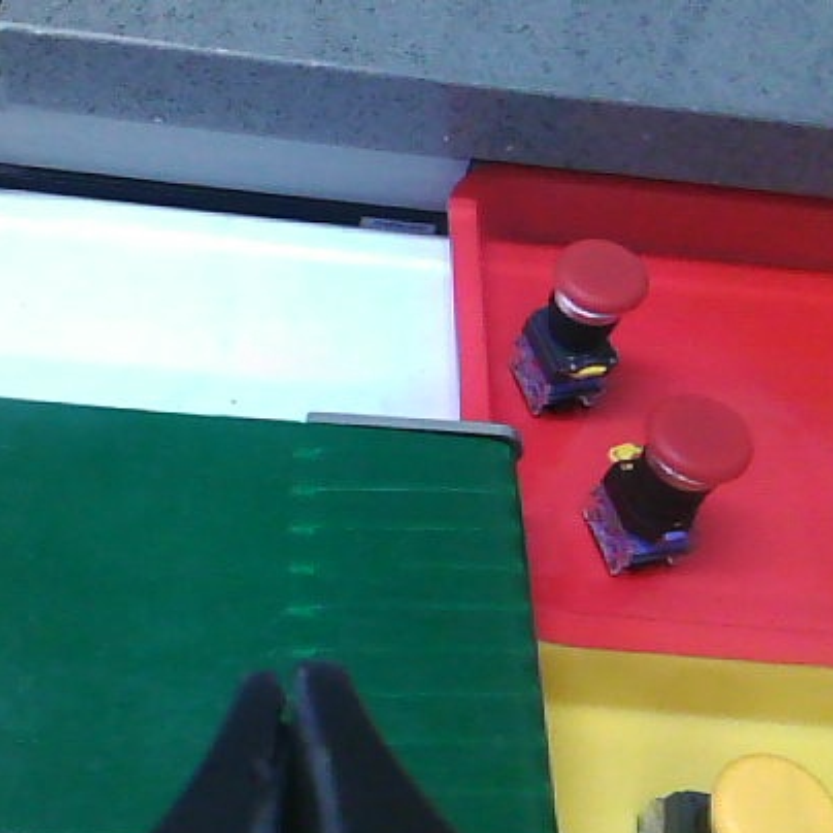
Query: Should the hand be moved left or right to match up with the yellow button at (776, 819)? Answer in a sentence.
Result: The side of the gripper that the yellow button at (776, 819) is on is the right.
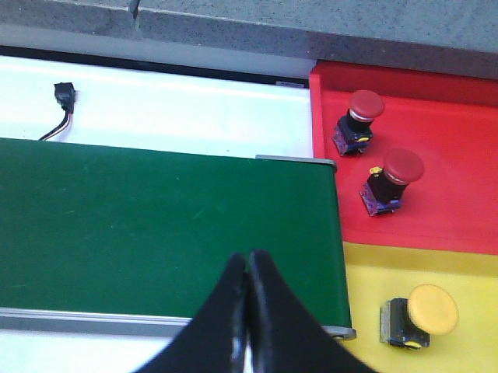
Query: Should the hand be moved left or right to match up with the yellow tray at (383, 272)? Answer in a sentence.
Result: The side of the gripper that the yellow tray is on is the right.
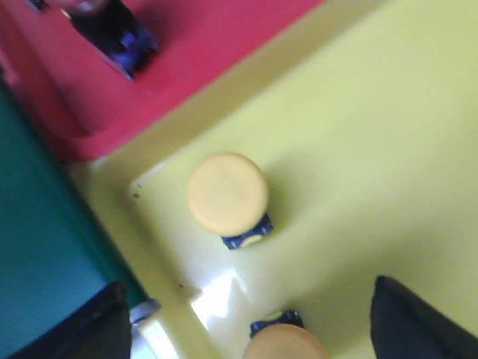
Query: Should the hand be moved left or right to match up with the yellow tray at (378, 115)? Answer in a sentence.
Result: The side of the gripper that the yellow tray at (378, 115) is on is the right.
